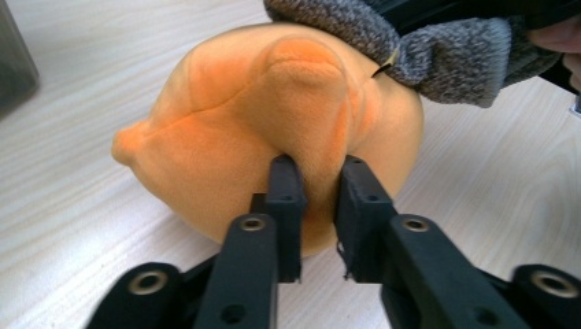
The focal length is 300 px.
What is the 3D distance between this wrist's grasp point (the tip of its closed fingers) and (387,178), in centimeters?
3.8

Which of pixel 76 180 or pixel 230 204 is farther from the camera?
pixel 76 180

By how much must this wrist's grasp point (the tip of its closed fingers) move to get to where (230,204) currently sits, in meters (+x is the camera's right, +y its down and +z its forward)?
(-0.030, 0.006, -0.011)

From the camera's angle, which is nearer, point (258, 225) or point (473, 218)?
point (258, 225)

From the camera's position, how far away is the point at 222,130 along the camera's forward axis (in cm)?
9.8

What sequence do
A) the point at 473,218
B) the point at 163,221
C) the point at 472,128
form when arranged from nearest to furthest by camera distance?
1. the point at 163,221
2. the point at 473,218
3. the point at 472,128

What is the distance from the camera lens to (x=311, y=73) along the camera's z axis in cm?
8.3

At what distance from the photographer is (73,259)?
0.15m

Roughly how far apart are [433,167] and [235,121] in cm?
18.4

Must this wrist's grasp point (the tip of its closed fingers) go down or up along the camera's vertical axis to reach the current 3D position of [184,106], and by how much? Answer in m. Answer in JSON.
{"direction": "up", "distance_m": 0.027}

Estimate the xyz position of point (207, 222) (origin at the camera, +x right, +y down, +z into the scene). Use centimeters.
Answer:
(-3.0, 2.1, 10.9)

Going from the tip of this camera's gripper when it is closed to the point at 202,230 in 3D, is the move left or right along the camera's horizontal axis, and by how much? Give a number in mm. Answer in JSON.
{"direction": "left", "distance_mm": 44}

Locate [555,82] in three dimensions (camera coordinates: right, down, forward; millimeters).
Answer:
(307, -95, 342)

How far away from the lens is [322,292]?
15.8 centimetres

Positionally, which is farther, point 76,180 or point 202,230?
point 76,180

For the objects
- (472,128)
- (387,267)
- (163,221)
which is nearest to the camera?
(387,267)

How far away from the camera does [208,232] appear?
0.11 metres

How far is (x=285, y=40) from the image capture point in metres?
0.09

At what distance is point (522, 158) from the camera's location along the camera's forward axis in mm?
252

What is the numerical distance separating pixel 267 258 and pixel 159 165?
0.07m

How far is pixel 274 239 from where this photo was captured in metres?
0.07

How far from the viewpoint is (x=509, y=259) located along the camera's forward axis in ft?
0.62

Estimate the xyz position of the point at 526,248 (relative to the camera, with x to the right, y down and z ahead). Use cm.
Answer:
(15.7, 5.6, 19.5)

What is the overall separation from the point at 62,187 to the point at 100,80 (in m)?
0.10

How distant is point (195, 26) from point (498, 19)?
0.877 feet

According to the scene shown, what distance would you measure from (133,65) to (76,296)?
18.3 cm

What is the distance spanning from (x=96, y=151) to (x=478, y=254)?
0.25m
